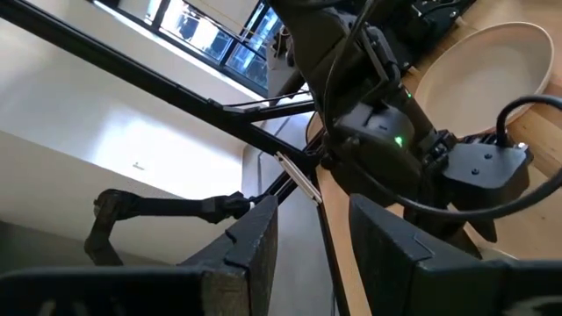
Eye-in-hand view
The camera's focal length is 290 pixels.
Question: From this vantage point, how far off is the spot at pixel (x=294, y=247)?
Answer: Maybe 64.7cm.

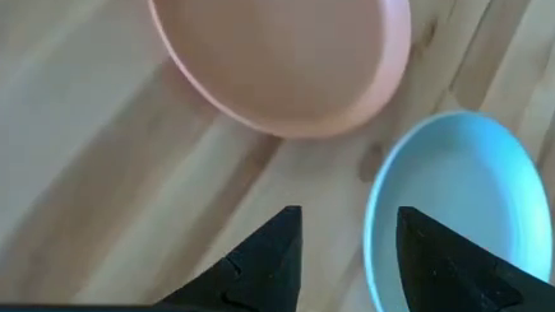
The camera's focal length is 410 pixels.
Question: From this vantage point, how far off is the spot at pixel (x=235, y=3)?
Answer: Maybe 27.1cm.

